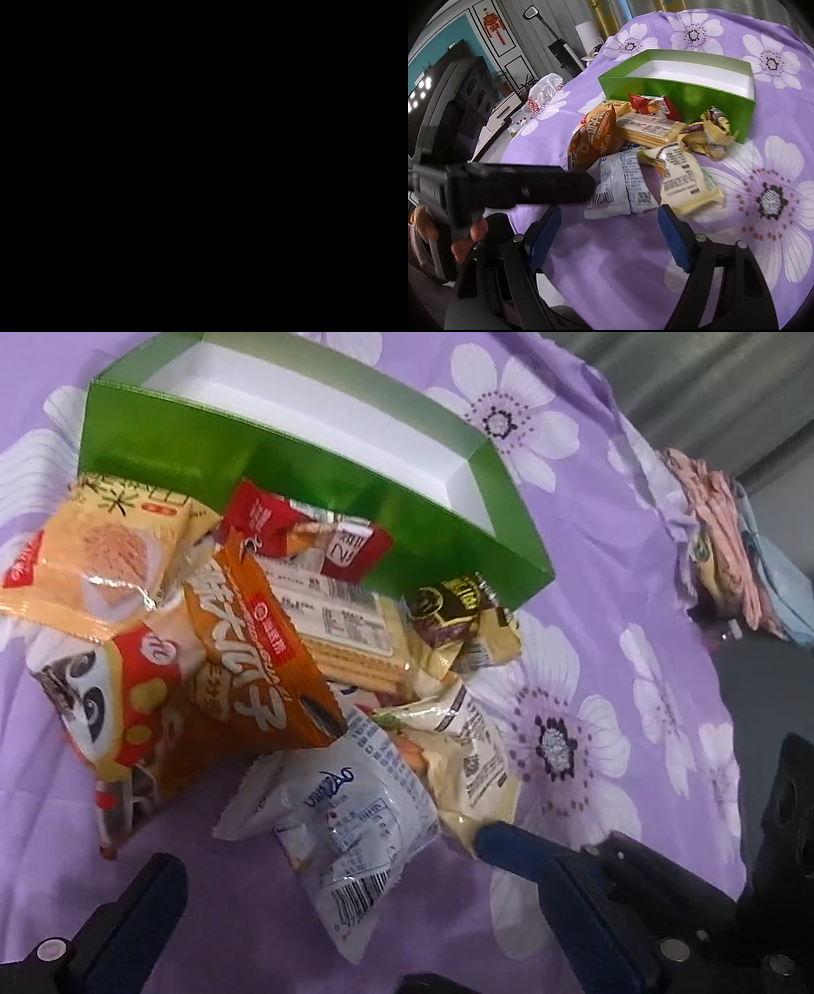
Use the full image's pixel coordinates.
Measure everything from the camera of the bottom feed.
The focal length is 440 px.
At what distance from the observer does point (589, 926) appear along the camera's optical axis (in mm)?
76

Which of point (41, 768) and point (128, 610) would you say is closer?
point (41, 768)

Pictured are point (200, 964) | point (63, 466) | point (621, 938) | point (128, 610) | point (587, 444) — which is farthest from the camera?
point (587, 444)

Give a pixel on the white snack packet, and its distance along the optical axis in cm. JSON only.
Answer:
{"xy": [350, 814], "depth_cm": 12.8}

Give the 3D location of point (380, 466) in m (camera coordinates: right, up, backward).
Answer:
(-0.020, 0.173, -0.360)

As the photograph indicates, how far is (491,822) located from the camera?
0.583 ft

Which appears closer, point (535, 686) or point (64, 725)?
point (64, 725)

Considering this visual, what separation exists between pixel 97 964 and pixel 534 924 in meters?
0.209

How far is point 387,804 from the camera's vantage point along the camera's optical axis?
0.438 ft

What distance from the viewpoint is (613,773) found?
1.066 feet

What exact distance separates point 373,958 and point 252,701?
4.35 inches

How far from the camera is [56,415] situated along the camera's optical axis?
0.175 meters

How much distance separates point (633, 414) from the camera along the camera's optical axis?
3.205 feet

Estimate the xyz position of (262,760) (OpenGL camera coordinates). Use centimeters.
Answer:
(-4.6, -3.0, -13.3)

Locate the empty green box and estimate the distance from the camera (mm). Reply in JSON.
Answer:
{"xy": [296, 464], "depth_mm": 185}

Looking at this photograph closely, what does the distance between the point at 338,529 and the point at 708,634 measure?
2.873 ft

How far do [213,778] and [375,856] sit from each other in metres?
0.066

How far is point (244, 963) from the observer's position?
114 mm

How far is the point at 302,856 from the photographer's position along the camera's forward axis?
14.4 cm
